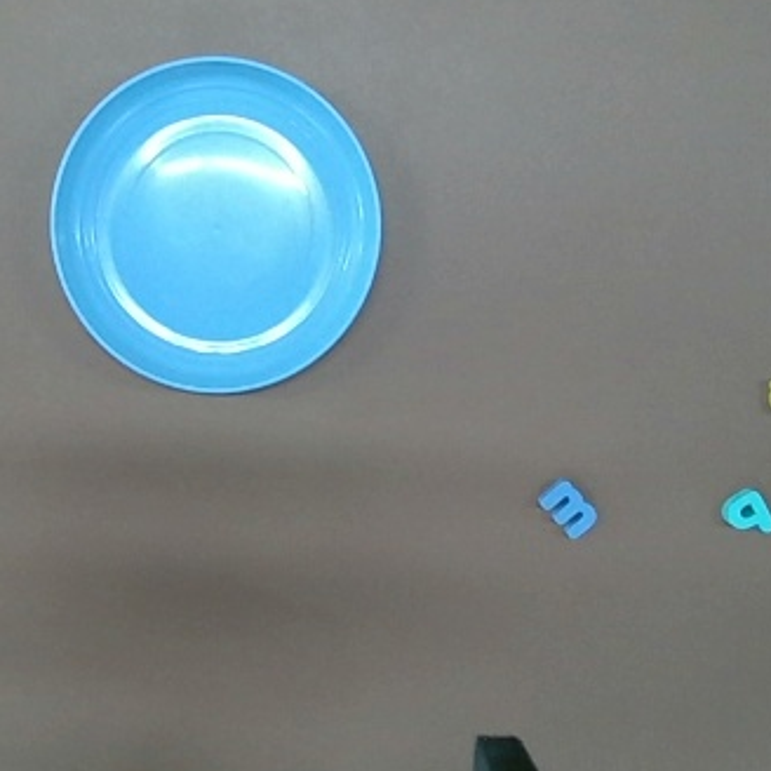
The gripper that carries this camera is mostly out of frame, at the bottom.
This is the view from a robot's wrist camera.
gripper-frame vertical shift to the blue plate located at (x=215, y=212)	0.149 m up
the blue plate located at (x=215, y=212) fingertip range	0.435 m
